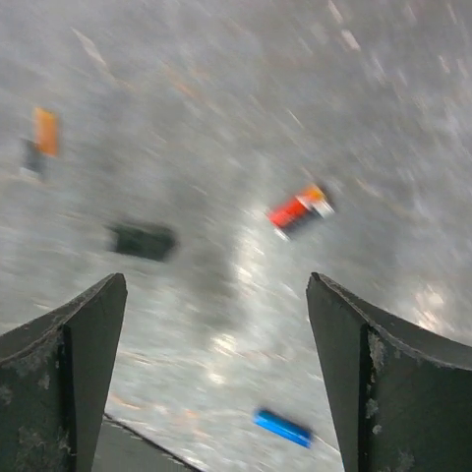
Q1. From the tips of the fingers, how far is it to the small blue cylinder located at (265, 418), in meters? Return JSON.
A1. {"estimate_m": 0.180}

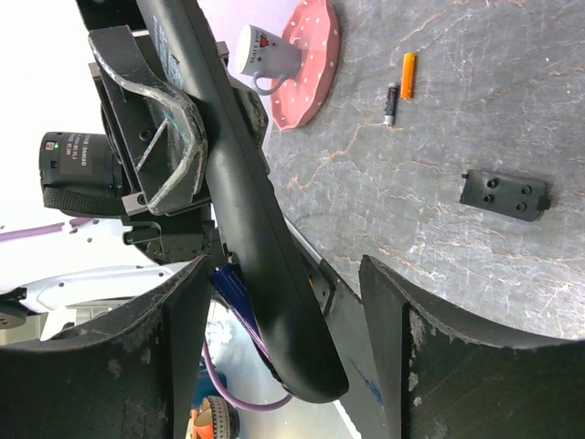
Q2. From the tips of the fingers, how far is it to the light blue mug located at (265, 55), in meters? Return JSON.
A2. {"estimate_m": 0.450}

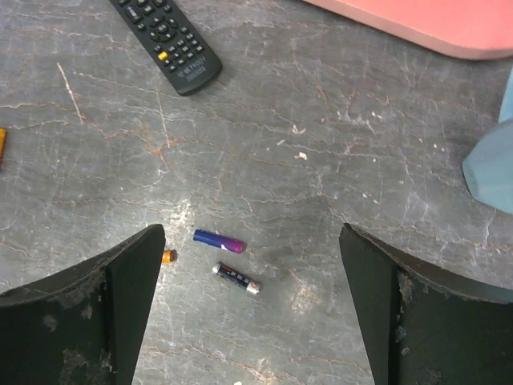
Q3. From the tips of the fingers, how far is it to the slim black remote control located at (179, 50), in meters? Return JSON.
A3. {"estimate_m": 0.201}

